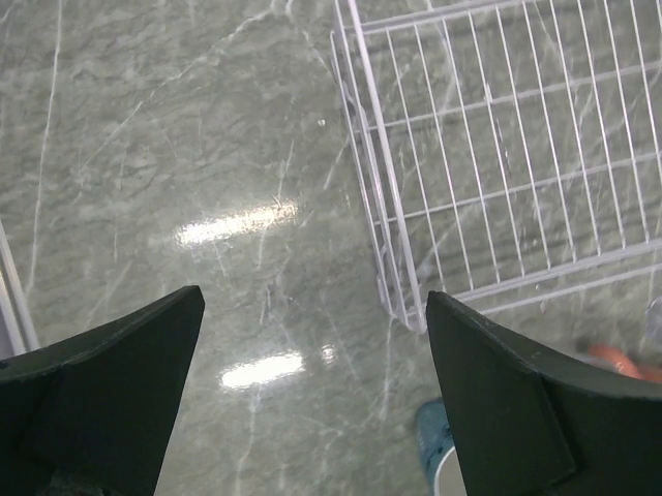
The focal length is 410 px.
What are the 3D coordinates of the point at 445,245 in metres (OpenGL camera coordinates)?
(0.120, 0.005, -0.420)

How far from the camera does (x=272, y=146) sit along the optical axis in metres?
0.403

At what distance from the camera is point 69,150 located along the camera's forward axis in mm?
388

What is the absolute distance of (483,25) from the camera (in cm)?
41.7

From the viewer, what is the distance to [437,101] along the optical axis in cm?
41.5

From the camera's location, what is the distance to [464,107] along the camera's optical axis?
1.370 feet

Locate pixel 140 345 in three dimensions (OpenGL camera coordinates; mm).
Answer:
(-48, -24, -101)

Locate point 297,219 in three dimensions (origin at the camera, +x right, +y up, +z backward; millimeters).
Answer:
(-32, 31, -407)

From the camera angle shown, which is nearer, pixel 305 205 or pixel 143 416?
pixel 143 416

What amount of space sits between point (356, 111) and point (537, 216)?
221mm

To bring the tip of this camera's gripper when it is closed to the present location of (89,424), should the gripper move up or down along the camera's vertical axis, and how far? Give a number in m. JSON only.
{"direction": "down", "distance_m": 0.017}

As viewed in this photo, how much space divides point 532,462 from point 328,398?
1.188 feet

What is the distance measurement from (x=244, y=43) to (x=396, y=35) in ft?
0.504

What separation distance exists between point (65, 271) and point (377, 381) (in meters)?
0.328

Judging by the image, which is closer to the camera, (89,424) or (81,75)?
(89,424)

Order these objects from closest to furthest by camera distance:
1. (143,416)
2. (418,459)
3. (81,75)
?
(143,416) → (81,75) → (418,459)

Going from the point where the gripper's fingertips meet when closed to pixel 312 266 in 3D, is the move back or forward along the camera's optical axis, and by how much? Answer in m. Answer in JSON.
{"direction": "forward", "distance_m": 0.260}

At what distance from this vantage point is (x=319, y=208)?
40.9 centimetres

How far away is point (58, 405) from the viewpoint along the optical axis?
0.234ft

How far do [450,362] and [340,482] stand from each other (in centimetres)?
36.5

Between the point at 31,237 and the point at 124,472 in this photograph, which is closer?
the point at 124,472

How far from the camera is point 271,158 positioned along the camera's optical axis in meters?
0.403

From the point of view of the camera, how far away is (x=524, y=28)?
0.420m

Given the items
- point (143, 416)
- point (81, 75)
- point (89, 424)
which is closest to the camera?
point (89, 424)

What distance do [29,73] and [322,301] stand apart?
357 millimetres

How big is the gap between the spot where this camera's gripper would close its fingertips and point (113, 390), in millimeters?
75

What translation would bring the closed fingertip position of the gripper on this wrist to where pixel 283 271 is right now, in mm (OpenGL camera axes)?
(-40, -3, -258)
